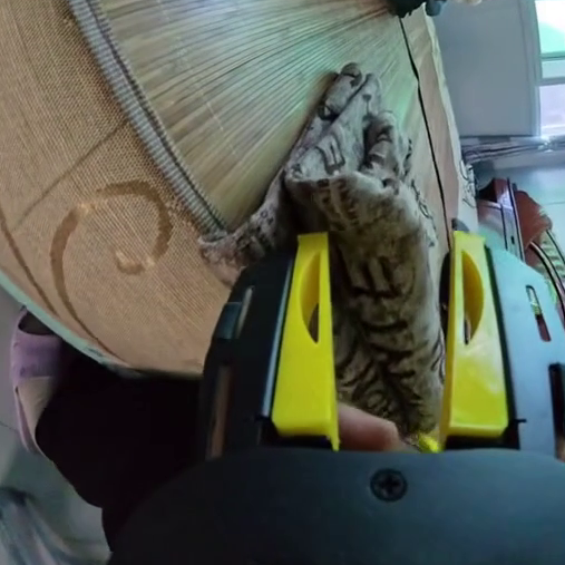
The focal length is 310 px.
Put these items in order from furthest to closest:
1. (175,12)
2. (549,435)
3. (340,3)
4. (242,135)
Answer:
1. (340,3)
2. (242,135)
3. (175,12)
4. (549,435)

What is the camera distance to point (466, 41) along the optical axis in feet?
4.986

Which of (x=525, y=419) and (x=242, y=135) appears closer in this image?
(x=525, y=419)

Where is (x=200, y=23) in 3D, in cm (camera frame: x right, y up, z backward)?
(-6.5, 15.1, -15.5)

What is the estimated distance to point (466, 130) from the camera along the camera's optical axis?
6.854 ft

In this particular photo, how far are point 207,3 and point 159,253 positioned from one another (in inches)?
6.19

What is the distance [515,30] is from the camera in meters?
1.276

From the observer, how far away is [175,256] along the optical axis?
176 millimetres

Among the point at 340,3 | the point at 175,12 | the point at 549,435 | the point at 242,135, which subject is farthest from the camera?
the point at 340,3

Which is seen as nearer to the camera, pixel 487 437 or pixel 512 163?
pixel 487 437

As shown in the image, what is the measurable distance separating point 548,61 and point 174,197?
9.294ft

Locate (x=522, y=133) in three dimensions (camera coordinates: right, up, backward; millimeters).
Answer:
(1933, 1251, -1878)

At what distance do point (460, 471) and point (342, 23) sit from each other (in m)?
0.451

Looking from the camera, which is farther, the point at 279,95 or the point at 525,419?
the point at 279,95

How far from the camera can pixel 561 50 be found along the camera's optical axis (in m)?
1.253

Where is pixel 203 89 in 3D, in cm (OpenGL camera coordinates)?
(-5.5, 11.0, -16.8)

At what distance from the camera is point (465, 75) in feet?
5.669

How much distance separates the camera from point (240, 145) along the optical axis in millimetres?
198

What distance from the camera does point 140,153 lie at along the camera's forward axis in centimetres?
14.4

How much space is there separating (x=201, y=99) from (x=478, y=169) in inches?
108.33

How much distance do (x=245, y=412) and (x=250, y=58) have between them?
223 millimetres

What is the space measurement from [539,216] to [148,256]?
245.9 cm

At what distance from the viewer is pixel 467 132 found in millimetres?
2094
